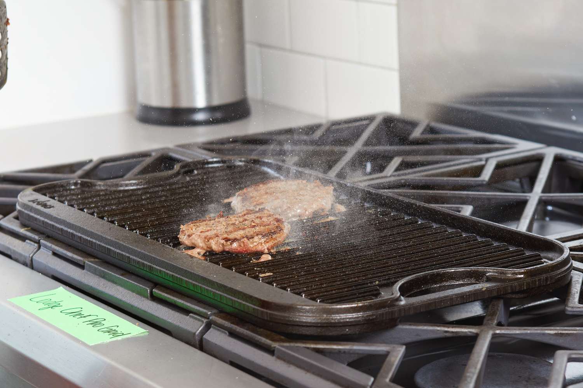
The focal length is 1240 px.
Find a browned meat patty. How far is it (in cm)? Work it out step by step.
Pixel: (235, 232)
Edge pixels: (178, 236), (289, 228)
Apparent size = sqrt((289 - 178)^2 + (236 - 228)^2) = 111 px
Real size ≈ 9.1 cm
Depth = focal length * real size / apparent size = 1240 * 9.1 / 111 = 101.7 cm
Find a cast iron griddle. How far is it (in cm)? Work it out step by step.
Pixel: (311, 260)
Edge pixels: (21, 215), (564, 280)
Apparent size = sqrt((564 - 21)^2 + (280 - 215)^2) = 547 px
Real size ≈ 43.8 cm
Depth = focal length * real size / apparent size = 1240 * 43.8 / 547 = 99.3 cm
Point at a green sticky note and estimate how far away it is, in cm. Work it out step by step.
Pixel: (78, 316)
Edge pixels: (8, 299), (147, 333)
Apparent size = sqrt((147 - 8)^2 + (333 - 299)^2) = 143 px
Real size ≈ 11.0 cm
Depth = focal length * real size / apparent size = 1240 * 11.0 / 143 = 95.4 cm
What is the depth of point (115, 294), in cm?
98.1
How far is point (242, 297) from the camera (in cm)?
89.5
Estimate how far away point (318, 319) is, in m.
0.86
